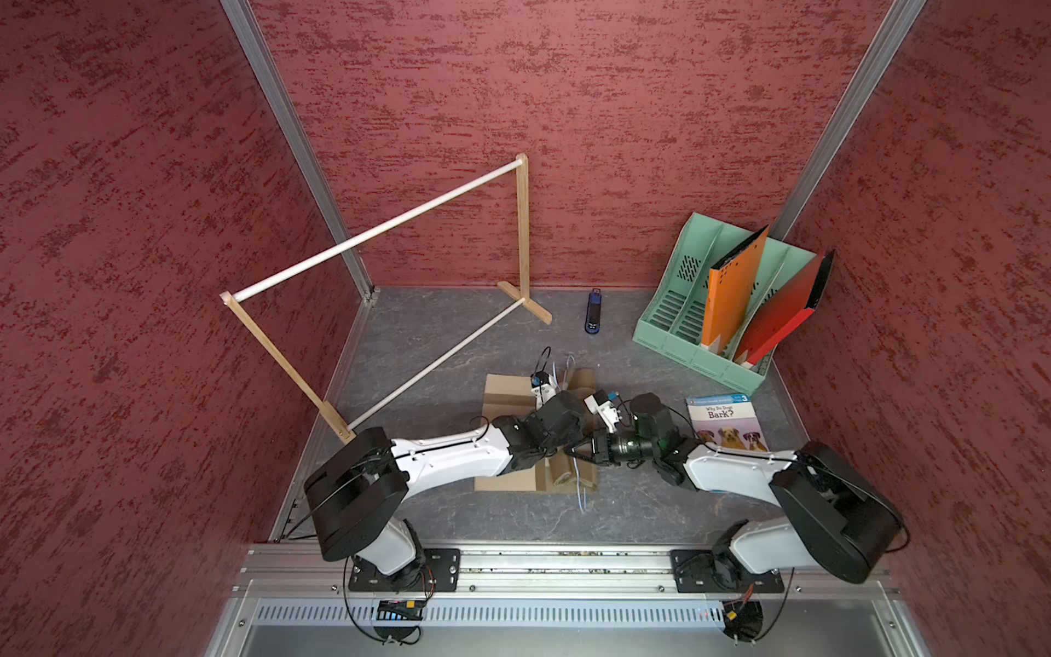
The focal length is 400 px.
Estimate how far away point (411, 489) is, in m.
0.462
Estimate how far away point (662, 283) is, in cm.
108.6
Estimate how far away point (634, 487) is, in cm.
86.1
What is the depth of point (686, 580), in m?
0.742
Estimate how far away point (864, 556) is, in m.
0.424
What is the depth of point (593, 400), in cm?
81.7
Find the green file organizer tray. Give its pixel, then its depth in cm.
(670, 320), 115.1 cm
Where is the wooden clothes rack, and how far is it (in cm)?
(344, 430), 89.6 cm
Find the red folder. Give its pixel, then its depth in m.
(813, 276), 0.836 m
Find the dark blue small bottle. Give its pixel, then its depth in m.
(592, 324), 1.120 m
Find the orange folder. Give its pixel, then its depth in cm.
(729, 286), 87.2 cm
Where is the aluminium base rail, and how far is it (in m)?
(644, 573), 0.766 m
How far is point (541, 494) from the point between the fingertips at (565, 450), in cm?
11.8
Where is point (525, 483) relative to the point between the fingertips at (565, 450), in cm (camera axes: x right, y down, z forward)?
-8.2, 8.2, 3.9
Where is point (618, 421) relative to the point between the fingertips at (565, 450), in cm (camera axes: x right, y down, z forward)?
10.6, -6.4, -1.5
